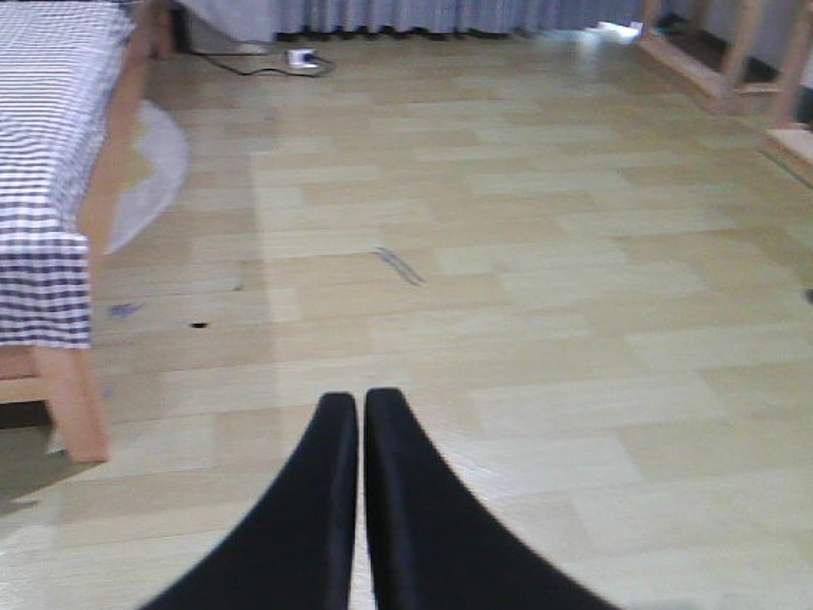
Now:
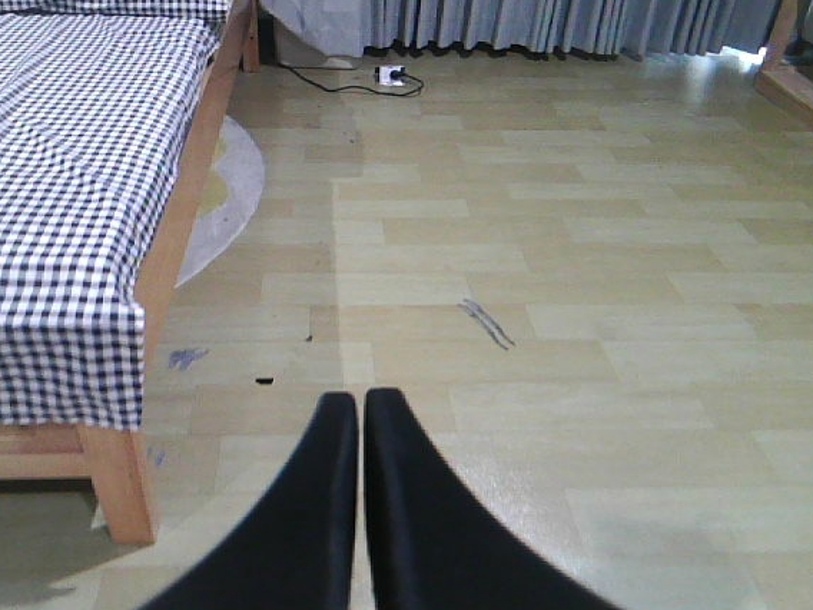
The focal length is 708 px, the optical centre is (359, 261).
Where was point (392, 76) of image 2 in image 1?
[303, 59]
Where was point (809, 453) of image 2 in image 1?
[671, 347]
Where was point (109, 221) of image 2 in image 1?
[44, 167]
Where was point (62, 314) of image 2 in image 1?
[10, 242]
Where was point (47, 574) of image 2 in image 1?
[9, 495]
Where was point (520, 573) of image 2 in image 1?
on the gripper
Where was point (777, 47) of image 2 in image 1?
[649, 21]
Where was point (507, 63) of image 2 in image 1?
[410, 44]
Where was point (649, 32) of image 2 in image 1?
[536, 12]
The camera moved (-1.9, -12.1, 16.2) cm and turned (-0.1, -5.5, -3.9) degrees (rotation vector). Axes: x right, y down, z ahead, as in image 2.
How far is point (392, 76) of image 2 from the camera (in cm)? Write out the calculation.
In image 1: (303, 59)
Lens distortion: small
With the camera's turn undone = (303, 59) rotated by (0.1, 5.5, 3.9) degrees = (385, 57)
Shift in y = 57 - 76 = -19 px
Pixels from centre = 57 - 261 = -204 px
Depth = (focal length × move down - pixels from centre × move ahead) / shift = (708 × (-12.1) - (-204) × 16.2) / (-19) = (-8566.8 - (-3304.8)) / (-19) = -5262 / (-19) = 276.9 cm
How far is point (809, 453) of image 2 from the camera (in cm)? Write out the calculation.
In image 1: (671, 347)
Lens distortion: small
With the camera's turn undone = (671, 347) rotated by (0.1, 5.5, 3.9) degrees = (749, 374)
Shift in y = 374 - 453 = -79 px
Pixels from centre = 374 - 261 = 113 px
Depth = (focal length × move down - pixels from centre × move ahead) / shift = (708 × (-12.1) - 113 × 16.2) / (-79) = (-8566.8 - 1830.6) / (-79) = -10397.4 / (-79) = 131.6 cm
